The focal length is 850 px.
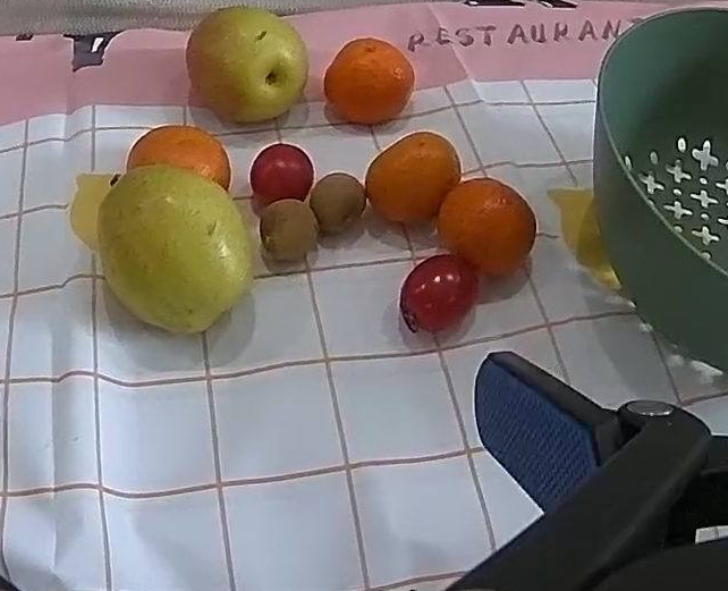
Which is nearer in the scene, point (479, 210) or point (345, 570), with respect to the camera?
point (345, 570)

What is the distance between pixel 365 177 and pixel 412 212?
50mm

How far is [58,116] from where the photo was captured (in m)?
0.424

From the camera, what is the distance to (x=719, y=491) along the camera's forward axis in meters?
0.096

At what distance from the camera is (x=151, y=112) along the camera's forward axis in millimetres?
431

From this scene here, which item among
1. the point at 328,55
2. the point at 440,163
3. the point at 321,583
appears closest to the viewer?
the point at 321,583

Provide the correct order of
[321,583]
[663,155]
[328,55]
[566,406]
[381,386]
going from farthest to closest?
[328,55]
[663,155]
[381,386]
[321,583]
[566,406]

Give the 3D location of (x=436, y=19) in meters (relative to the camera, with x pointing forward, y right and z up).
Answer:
(0.514, 0.048, 0.172)

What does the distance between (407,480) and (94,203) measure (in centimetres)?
19.3

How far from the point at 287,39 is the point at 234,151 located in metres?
0.064

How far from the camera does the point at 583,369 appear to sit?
0.356 metres

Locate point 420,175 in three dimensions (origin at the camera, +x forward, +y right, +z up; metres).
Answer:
(0.375, 0.025, 0.053)

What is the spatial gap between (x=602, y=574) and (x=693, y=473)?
2.5 cm

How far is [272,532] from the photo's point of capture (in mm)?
306

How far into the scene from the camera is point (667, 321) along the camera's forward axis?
12.69 inches

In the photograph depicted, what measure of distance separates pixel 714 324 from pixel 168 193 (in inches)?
8.62

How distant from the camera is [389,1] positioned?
0.552 meters

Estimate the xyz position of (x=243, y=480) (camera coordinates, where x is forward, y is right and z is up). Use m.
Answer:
(0.317, -0.044, -0.071)

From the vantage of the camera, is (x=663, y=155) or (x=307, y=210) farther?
(x=663, y=155)

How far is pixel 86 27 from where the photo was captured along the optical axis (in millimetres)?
520

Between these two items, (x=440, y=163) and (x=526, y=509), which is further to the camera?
(x=440, y=163)

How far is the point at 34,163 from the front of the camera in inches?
15.86

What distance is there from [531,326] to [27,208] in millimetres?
242
